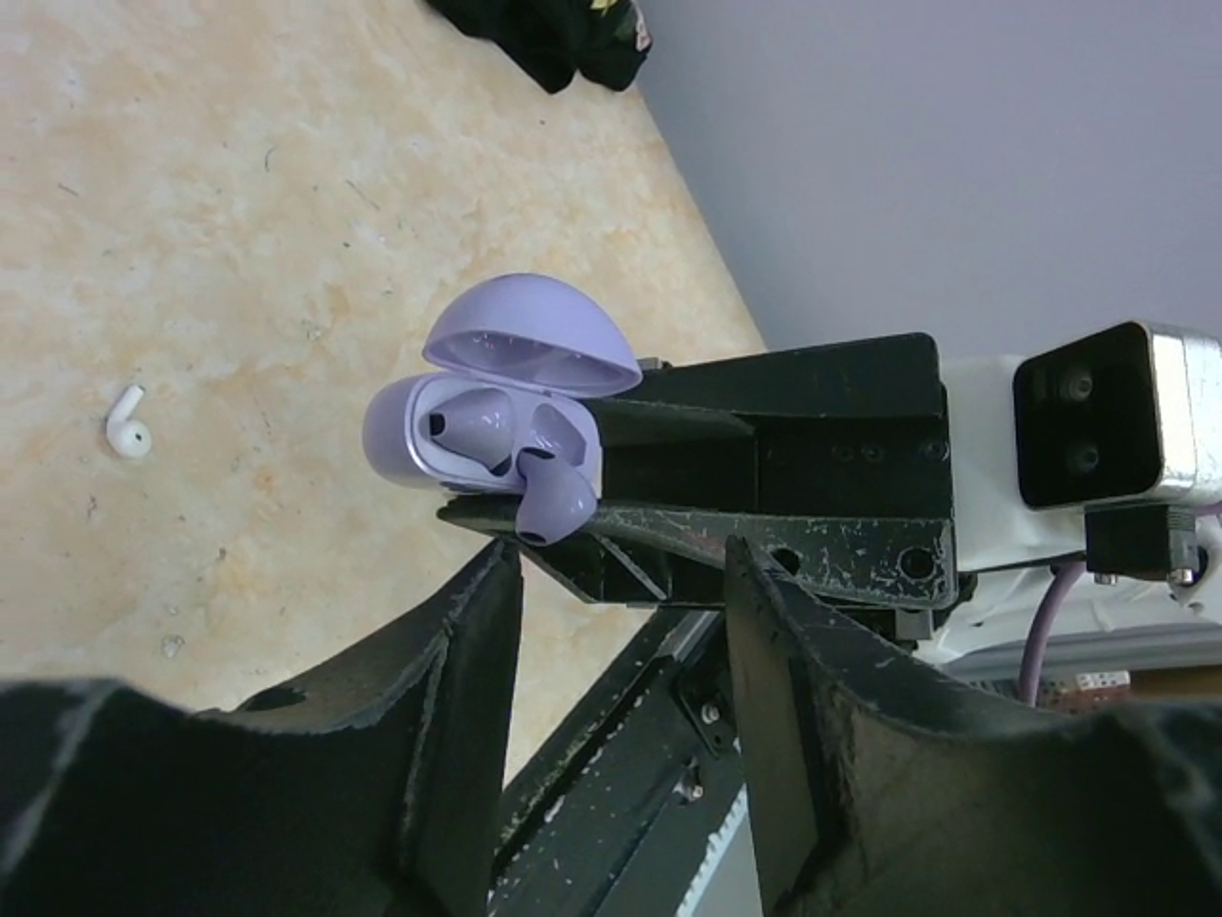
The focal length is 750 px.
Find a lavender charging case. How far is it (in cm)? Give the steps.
Pixel: (524, 335)
Opposite edges: (498, 489), (507, 276)
Size in the image = √((507 − 498)² + (489 − 276)²) = 213 px
Physical size ≈ 3.9 cm
Distance from the camera = focal length × physical size / size in the image = 750 × 3.9 / 213 = 13.7 cm
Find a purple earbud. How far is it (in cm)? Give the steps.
Pixel: (468, 425)
Opposite edges: (442, 403), (513, 441)
Size in the image = √((513 − 442)² + (441 − 403)²) = 81 px
Physical size ≈ 1.4 cm
Distance from the camera = focal length × physical size / size in the image = 750 × 1.4 / 81 = 13.0 cm
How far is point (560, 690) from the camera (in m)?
0.455
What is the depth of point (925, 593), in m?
0.176
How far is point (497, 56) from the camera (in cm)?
57.1
